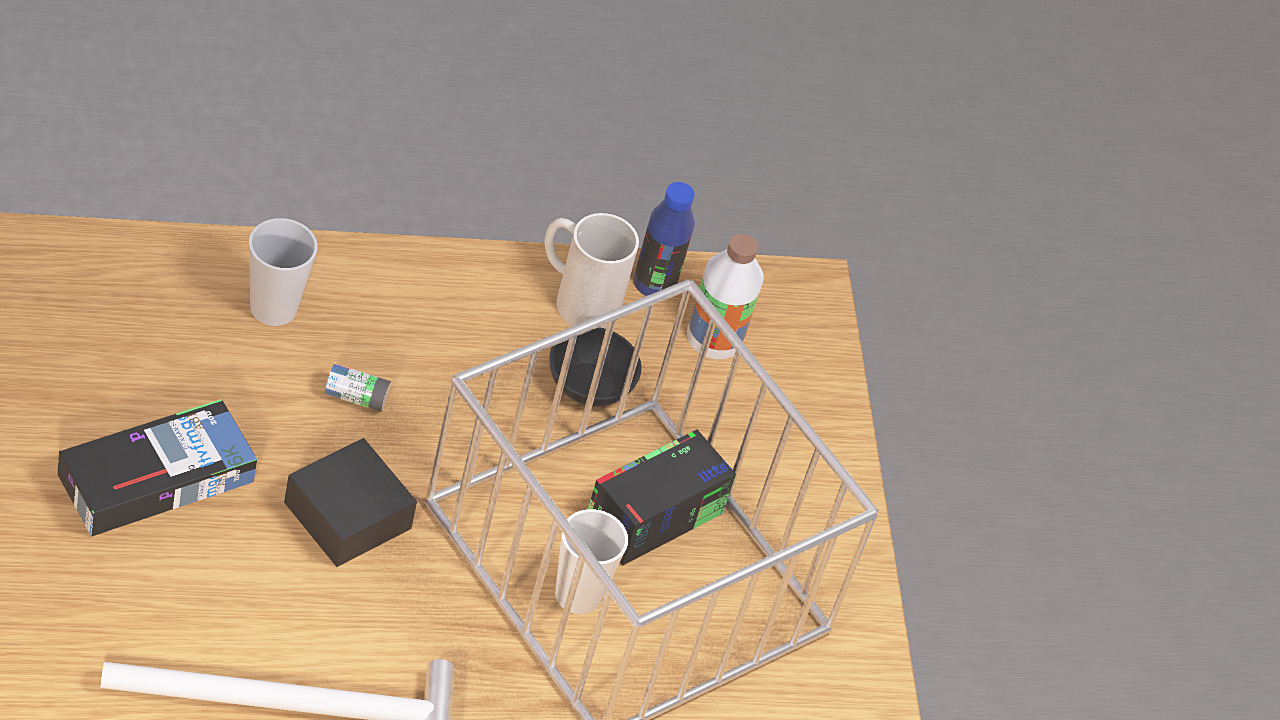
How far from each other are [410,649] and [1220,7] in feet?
8.573

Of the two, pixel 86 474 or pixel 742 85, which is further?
pixel 742 85

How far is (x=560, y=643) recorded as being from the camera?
3224 mm

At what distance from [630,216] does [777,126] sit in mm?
316

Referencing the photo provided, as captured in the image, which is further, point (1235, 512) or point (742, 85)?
point (742, 85)

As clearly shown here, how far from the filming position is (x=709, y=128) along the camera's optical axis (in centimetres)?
504.7

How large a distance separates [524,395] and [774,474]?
262 millimetres

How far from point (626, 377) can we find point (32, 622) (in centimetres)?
65.2

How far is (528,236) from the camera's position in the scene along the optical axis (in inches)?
190.71

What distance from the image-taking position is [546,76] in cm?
505.3

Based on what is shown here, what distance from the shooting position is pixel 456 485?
3.372 m

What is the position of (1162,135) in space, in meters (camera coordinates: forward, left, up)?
(5.216, -0.816, 0.351)

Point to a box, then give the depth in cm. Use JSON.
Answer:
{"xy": [350, 502], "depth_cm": 328.9}

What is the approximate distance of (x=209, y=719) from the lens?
124.42 inches

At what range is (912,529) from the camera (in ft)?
15.199

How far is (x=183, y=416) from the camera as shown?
3329mm

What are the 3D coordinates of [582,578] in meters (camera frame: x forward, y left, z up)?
(3.257, 0.056, -0.213)

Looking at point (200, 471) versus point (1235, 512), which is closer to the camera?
point (200, 471)
